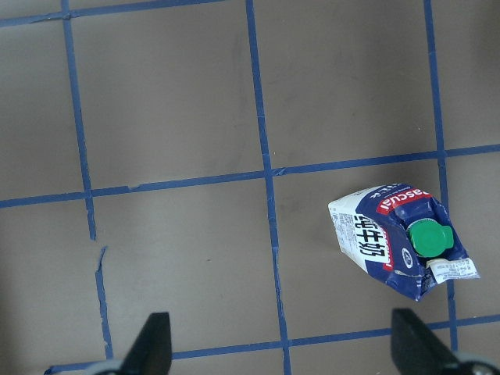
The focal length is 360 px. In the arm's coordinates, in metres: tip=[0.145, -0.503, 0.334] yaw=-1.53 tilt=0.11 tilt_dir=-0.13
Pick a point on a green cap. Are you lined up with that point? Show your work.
Green cap: pixel (431, 237)
Spot straight below the gripper: (258, 233)
Error right in the image ≈ 0.140 m
Error up in the image ≈ 0.014 m
Image right, in the arm's axes = (cos(yaw), sin(yaw)) = (cos(-1.53), sin(-1.53)) = (0.041, -0.999)
Image up, in the arm's axes = (-sin(yaw), cos(yaw)) = (0.999, 0.041)
Move = error right × image right + error up × image up = 0.140 × (0.041, -0.999) + 0.014 × (0.999, 0.041) = (0.020, -0.139) m
Goal = tip + move = (0.145, -0.503) + (0.020, -0.139) = (0.165, -0.642) m
Length of the move = √(0.020² + (-0.139)²) = 0.140 m
Lined up (within 0.02 m)? 0.140 ≥ 0.02, so no
